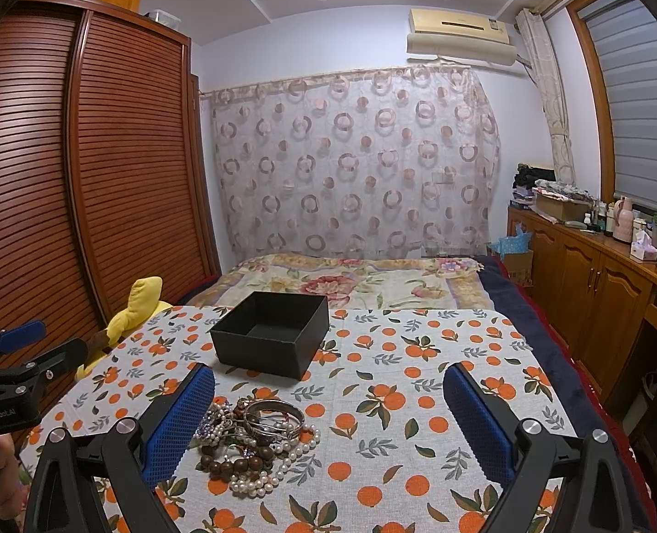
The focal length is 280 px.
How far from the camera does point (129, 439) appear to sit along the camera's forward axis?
0.051 m

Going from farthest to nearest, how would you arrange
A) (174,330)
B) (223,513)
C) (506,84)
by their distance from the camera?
(506,84) > (174,330) > (223,513)

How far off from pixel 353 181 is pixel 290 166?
51.6 cm

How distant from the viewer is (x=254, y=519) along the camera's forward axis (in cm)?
15.5

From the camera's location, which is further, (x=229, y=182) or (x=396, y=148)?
(x=229, y=182)

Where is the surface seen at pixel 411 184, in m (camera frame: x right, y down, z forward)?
(0.638, -0.644, 2.058)

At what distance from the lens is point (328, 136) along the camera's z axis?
2038 millimetres

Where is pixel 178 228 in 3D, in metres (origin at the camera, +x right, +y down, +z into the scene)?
(-0.713, -0.192, 1.206)

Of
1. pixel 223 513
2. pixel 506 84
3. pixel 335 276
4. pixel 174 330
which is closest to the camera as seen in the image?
pixel 223 513

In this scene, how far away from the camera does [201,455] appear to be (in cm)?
21.8

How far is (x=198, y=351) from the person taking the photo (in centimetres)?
39.7

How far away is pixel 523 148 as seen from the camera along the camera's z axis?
176.3 centimetres

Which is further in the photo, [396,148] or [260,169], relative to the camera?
[260,169]

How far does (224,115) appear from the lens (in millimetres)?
2071

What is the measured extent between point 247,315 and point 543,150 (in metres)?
2.532

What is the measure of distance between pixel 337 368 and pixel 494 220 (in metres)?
2.212

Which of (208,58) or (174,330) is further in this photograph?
(208,58)

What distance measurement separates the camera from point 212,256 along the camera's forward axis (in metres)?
1.557

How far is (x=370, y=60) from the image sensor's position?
1787 mm

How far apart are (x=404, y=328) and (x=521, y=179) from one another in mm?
2064

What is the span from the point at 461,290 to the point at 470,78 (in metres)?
1.777

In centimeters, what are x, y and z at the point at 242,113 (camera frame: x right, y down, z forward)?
(-71.3, -129.7, 204.9)

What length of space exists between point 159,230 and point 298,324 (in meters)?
0.969
